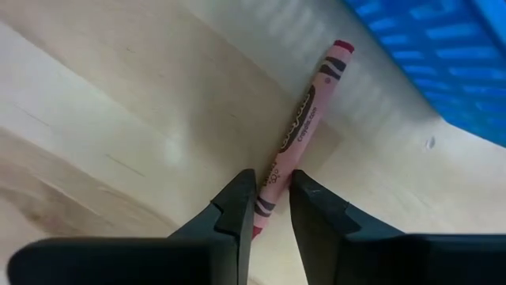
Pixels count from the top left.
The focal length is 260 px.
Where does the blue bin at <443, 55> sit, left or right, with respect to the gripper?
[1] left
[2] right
2
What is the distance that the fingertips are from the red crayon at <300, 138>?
0.023 m
